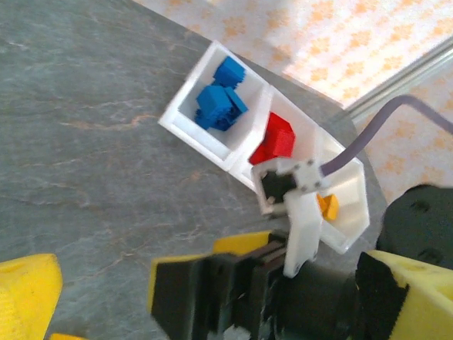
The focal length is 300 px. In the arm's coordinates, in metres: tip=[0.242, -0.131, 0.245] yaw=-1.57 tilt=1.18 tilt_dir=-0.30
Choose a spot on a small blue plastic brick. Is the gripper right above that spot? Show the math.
Small blue plastic brick: at (229, 74)
Spot straight below the gripper: (46, 334)
Error right in the image ≈ 0.155 m
Error up in the image ≈ 0.361 m
Image right, in the arm's axes = (cos(yaw), sin(yaw)) = (cos(-1.57), sin(-1.57)) = (0.001, -1.000)
Image up, in the arm's axes = (-sin(yaw), cos(yaw)) = (1.000, 0.001)
Move = error right × image right + error up × image up = 0.155 × (0.001, -1.000) + 0.361 × (1.000, 0.001) = (0.361, -0.155) m
Goal = tip + move = (0.242, -0.131) + (0.361, -0.155) = (0.603, -0.286) m
Length of the move = √(0.361² + (-0.155)²) = 0.393 m
Lined up (within 0.02 m)? 0.393 ≥ 0.02, so no
